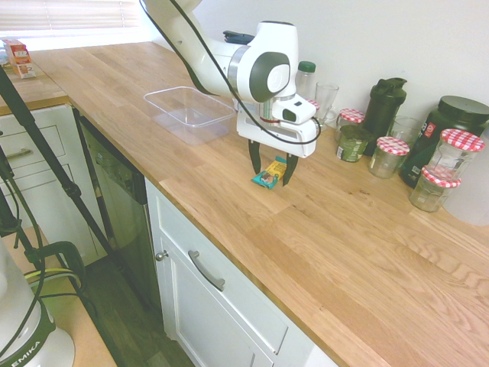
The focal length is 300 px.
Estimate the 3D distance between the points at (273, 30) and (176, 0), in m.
0.231
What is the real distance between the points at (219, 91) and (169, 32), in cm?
13.3
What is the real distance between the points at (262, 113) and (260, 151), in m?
0.134
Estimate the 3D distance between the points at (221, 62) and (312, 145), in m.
0.254
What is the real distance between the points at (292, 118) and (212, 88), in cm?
16.6
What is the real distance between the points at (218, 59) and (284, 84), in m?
0.126
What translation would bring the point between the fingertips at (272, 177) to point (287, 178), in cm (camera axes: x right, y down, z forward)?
3.2, 0.5, -4.6
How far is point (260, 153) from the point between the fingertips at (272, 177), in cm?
6.7
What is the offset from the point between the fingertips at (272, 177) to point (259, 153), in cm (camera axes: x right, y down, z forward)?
-3.3, -5.9, -1.1
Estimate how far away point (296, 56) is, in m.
0.567
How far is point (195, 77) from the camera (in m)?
0.554
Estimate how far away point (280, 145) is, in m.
0.658
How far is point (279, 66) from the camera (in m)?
0.505
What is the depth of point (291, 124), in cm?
60.2
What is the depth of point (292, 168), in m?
0.692
